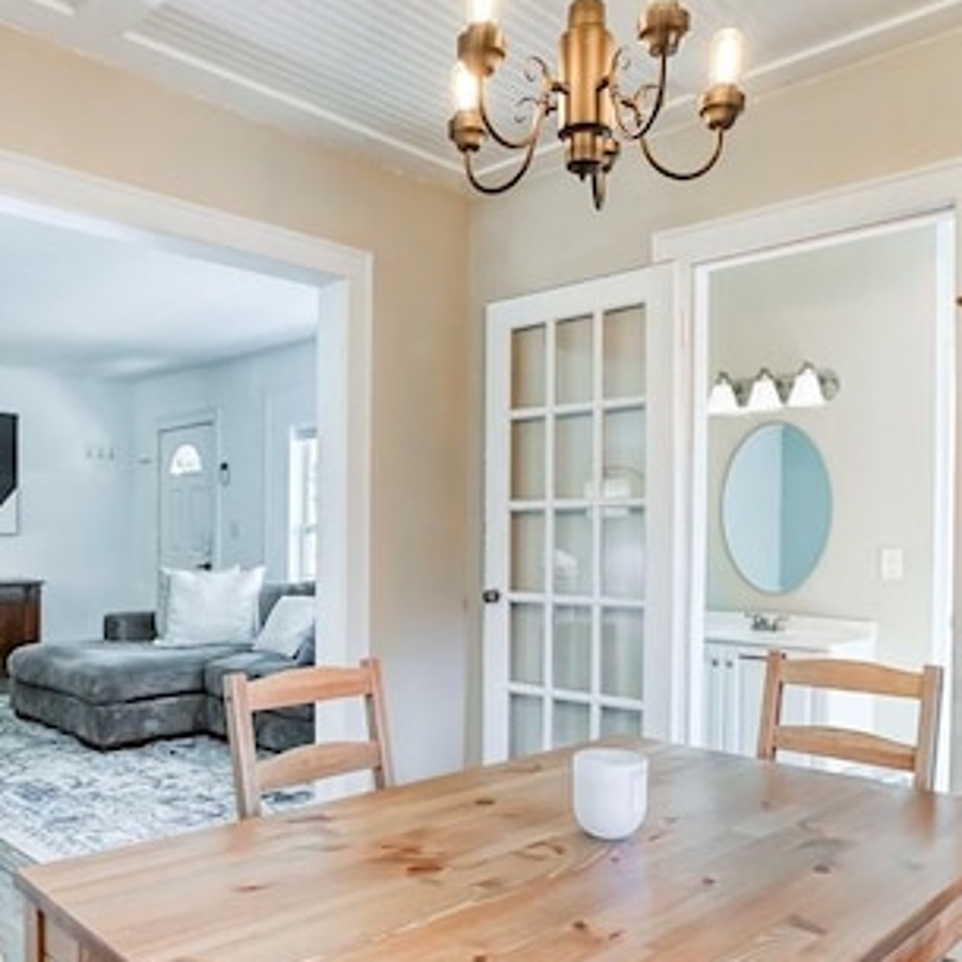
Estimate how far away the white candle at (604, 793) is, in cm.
138.5
